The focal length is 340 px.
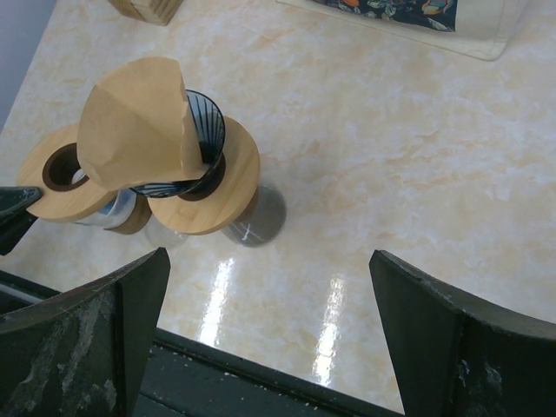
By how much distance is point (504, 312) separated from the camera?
84 mm

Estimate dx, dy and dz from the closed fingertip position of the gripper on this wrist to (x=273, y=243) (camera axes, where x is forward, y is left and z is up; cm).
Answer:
(28.3, 0.2, -2.1)

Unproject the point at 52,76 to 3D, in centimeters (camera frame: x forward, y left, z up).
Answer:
(69.2, 46.4, 27.8)

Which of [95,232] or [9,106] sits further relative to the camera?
[9,106]

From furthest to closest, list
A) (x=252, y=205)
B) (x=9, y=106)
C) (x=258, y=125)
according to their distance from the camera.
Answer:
(x=9, y=106) → (x=258, y=125) → (x=252, y=205)

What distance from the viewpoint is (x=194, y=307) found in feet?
1.46

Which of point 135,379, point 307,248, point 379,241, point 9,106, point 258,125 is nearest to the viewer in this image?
point 135,379

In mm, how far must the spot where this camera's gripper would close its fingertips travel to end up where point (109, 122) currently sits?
170

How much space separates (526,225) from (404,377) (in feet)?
1.04

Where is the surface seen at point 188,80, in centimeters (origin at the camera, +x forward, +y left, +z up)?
(55.7, 14.6, 21.5)

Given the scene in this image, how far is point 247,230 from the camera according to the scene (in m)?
0.45

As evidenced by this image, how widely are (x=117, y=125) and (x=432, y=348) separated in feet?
0.76

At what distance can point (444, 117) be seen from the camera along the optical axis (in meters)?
0.40

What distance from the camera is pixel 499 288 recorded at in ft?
1.11

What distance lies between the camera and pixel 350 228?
40.5 cm

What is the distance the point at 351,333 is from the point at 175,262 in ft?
0.83

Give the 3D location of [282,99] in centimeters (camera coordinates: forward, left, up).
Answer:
(48.5, -0.7, 16.0)

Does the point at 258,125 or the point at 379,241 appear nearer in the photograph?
the point at 379,241

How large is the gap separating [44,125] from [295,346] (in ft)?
2.08

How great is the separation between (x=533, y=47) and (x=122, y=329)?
499mm

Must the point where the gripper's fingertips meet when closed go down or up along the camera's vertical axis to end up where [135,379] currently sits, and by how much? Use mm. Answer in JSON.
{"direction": "down", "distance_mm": 36}

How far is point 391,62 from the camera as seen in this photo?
1.455 ft

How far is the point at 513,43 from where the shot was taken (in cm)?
39.7

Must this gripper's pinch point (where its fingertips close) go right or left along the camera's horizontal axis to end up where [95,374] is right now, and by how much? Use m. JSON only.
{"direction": "left", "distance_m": 0.044}

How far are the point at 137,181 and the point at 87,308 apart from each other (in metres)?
0.15

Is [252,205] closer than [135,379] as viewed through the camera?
No

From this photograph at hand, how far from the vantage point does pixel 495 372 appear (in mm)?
67
